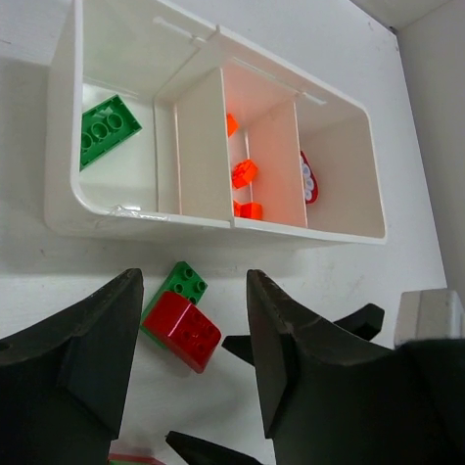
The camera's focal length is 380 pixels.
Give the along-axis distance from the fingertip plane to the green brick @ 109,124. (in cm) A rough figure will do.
16 cm
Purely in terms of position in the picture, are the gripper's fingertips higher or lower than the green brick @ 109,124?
Lower
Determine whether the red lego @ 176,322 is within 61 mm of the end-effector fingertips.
No
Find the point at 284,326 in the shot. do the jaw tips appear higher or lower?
Higher
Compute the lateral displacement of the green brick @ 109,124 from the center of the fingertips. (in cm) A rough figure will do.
Left 7 cm
